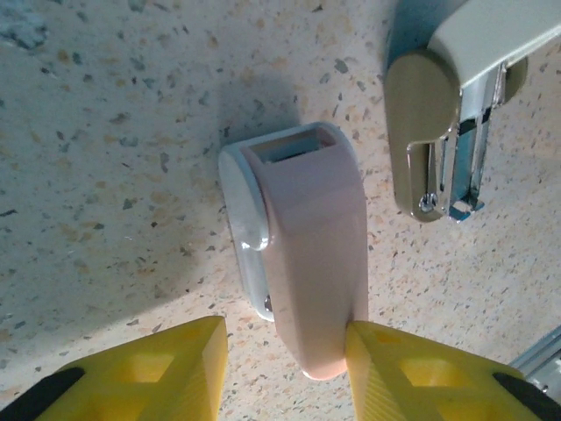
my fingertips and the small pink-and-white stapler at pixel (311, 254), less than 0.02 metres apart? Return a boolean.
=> False
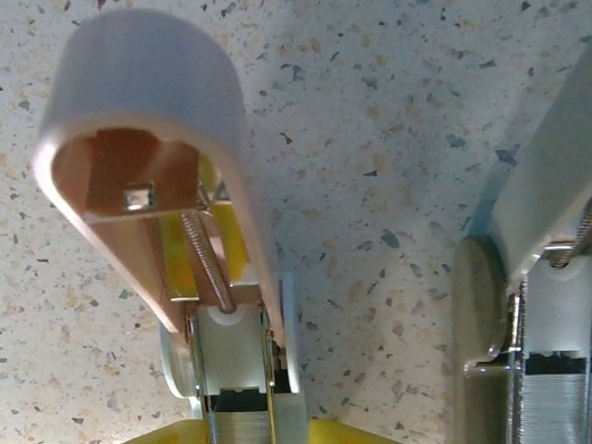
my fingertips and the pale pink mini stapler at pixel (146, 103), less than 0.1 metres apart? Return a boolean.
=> True
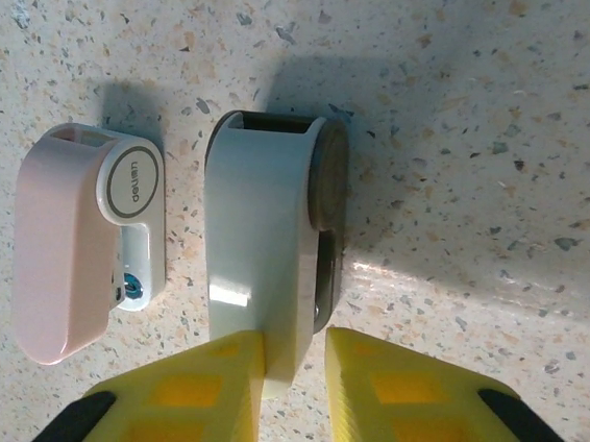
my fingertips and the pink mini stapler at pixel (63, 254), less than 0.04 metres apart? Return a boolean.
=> False
